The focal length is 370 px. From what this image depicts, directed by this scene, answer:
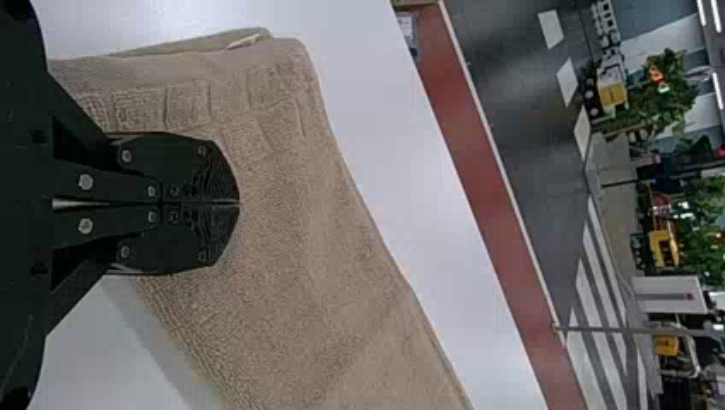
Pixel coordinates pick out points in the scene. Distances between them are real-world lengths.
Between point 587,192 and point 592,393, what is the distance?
306.8 cm

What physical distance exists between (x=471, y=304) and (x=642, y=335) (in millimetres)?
8363

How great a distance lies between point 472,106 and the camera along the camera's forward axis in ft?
9.018

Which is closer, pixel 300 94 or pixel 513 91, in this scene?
pixel 300 94

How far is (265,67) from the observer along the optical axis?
25.5 centimetres

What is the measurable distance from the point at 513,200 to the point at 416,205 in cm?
293.8

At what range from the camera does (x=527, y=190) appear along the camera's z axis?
3.392 m

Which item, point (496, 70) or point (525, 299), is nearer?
point (525, 299)

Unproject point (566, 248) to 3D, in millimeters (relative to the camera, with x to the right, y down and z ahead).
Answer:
(2264, 501, 4085)

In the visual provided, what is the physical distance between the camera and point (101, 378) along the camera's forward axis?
0.562ft

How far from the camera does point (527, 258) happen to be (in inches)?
118.64

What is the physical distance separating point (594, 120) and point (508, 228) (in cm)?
623.0

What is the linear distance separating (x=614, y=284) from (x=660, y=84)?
434.0 centimetres

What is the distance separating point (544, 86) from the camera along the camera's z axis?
4868 mm

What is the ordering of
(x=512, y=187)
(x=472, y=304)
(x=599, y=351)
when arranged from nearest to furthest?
(x=472, y=304) → (x=512, y=187) → (x=599, y=351)

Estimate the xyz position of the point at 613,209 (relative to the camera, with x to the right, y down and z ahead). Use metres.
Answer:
(4.759, 0.111, 6.982)

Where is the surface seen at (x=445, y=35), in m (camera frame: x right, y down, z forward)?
(0.588, -1.200, 2.621)

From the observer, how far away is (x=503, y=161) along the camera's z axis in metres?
3.055

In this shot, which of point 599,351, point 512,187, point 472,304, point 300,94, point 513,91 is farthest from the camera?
point 599,351

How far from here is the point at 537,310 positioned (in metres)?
2.982

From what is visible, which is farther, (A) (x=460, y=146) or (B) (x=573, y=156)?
(B) (x=573, y=156)

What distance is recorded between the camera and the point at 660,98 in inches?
280.19

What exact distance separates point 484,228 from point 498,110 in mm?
1273
